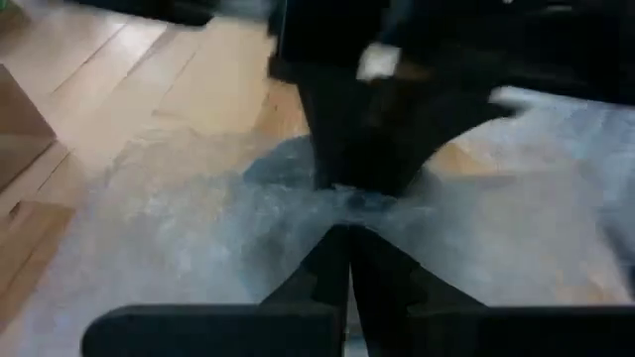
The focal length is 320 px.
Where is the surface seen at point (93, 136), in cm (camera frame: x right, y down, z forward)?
(-20.9, -4.2, 29.4)

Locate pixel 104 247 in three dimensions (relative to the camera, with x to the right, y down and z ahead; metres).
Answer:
(-0.150, 0.046, 0.221)

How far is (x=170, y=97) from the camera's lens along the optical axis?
34.2 cm

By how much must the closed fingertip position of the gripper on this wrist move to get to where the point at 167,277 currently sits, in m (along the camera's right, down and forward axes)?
(-0.107, 0.042, 0.093)

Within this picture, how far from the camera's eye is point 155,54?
391mm

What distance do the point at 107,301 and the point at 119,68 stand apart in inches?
10.98

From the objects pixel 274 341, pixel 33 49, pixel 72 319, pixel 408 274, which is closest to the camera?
pixel 274 341

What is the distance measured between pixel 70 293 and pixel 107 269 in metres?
0.024

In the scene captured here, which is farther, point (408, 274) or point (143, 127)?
point (143, 127)

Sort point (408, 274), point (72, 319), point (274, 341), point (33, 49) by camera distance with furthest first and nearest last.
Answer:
point (33, 49)
point (72, 319)
point (408, 274)
point (274, 341)

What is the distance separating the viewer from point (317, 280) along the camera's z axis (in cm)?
6.6

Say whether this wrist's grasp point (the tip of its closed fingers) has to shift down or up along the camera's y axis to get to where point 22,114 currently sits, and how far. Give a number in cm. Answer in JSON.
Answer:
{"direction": "up", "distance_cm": 7.1}

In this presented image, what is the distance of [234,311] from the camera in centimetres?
3.4

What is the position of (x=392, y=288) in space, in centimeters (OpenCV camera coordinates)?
(1.5, 2.2, 6.5)

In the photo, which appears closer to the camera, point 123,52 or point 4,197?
point 4,197

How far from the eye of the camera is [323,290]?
0.062 metres

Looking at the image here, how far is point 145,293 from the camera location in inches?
7.87

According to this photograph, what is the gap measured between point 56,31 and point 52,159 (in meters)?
0.230

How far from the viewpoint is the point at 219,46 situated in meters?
0.422

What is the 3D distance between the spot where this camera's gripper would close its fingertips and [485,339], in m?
0.074

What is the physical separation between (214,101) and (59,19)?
0.870ft

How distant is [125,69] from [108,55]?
0.130ft

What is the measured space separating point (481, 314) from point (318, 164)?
0.375 feet

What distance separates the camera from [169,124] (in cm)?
31.5

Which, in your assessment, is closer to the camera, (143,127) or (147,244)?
(147,244)

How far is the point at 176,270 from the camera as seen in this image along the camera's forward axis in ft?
0.666

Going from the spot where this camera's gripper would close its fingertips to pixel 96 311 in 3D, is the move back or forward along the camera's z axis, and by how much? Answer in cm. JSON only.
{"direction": "forward", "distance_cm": 8.7}
